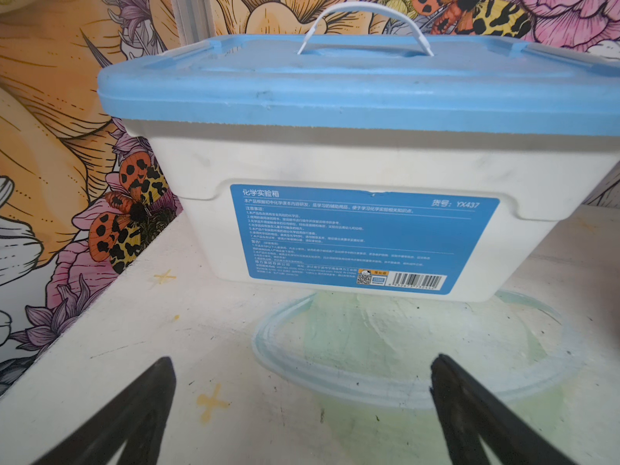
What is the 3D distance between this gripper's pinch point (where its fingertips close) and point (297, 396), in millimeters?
113

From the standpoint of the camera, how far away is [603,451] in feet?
0.561

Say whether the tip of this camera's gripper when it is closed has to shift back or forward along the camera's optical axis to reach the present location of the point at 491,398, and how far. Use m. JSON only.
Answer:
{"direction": "back", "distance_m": 0.023}

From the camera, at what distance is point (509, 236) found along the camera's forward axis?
0.184 meters

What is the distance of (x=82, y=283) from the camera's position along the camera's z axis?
11.13 inches

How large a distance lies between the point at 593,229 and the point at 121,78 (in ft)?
1.629

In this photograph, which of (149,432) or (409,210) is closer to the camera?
(149,432)

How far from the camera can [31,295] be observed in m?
0.238

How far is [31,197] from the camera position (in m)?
0.224

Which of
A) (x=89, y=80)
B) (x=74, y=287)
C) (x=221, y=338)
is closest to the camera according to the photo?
(x=221, y=338)

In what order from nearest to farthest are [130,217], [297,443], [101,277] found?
[297,443] < [101,277] < [130,217]

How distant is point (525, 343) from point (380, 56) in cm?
25.2

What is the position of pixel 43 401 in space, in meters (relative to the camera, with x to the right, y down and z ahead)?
(-0.191, 0.113, 0.188)

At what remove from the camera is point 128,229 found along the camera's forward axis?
330 mm

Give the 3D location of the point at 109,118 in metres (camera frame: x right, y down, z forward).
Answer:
(-0.221, -0.118, 0.281)

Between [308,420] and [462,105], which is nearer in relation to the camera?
[462,105]

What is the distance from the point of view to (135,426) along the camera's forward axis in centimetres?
7.5

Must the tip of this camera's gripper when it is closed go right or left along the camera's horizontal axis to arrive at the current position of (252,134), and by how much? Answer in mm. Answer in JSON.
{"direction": "left", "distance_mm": 31}

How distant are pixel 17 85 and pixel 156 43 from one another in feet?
0.564

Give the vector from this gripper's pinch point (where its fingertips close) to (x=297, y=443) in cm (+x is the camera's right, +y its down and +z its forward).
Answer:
(-0.7, 7.9, 7.5)

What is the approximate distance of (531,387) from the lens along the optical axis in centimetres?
19.7

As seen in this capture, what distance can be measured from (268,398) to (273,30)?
16.10 inches

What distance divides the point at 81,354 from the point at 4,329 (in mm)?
81

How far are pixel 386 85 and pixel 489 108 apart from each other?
4.7 cm

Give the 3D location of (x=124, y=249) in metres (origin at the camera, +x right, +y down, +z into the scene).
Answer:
(-0.235, 0.020, 0.328)

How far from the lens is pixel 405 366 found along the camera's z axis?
20.5cm

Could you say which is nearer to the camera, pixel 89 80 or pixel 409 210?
pixel 409 210
